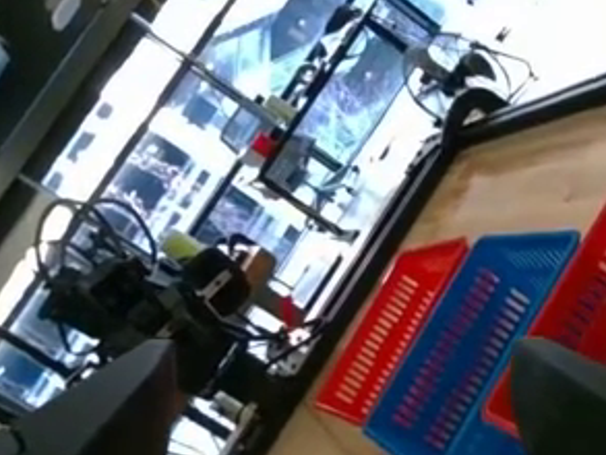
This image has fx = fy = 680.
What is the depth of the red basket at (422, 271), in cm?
55.2
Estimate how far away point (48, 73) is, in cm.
332.8
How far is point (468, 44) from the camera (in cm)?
349.4
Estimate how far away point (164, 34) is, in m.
3.392
